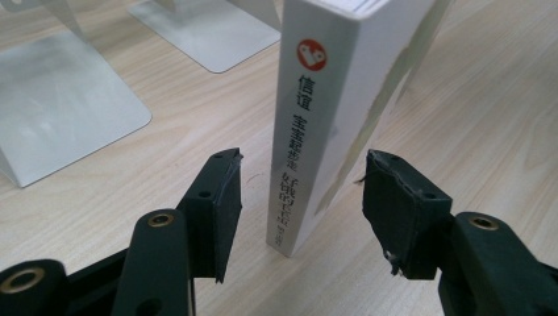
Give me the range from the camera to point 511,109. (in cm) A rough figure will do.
23 centimeters
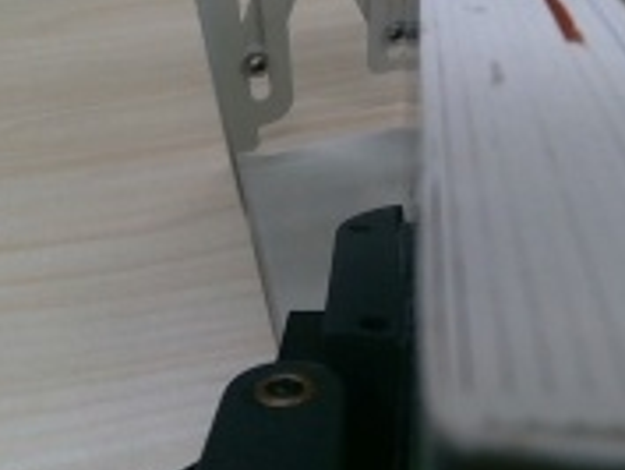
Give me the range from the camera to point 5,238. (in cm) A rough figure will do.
25 centimeters
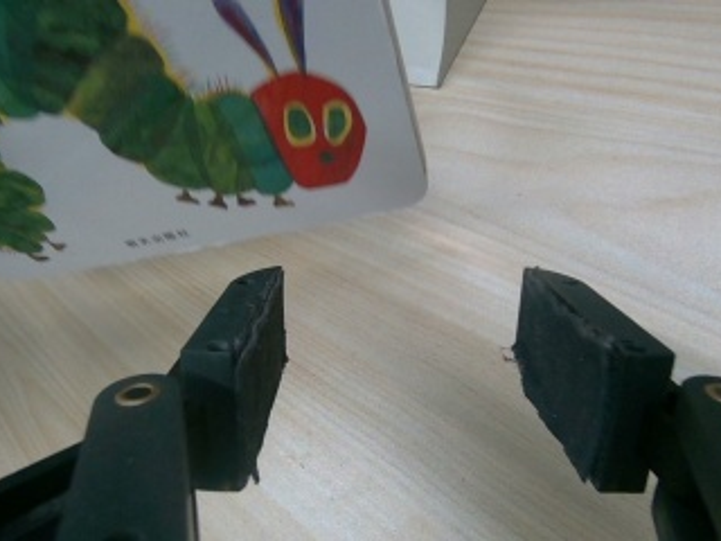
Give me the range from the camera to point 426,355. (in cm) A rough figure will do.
16 centimeters
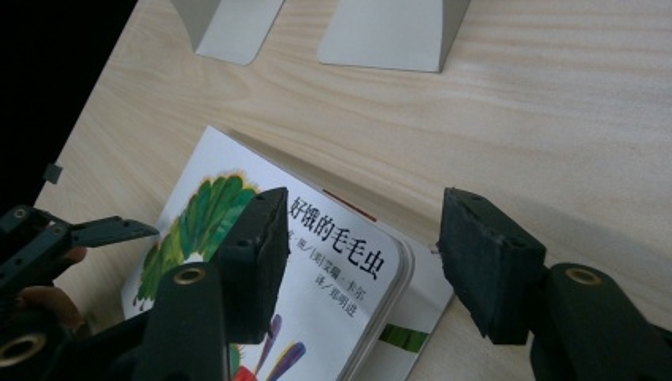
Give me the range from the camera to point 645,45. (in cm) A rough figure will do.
12 centimeters
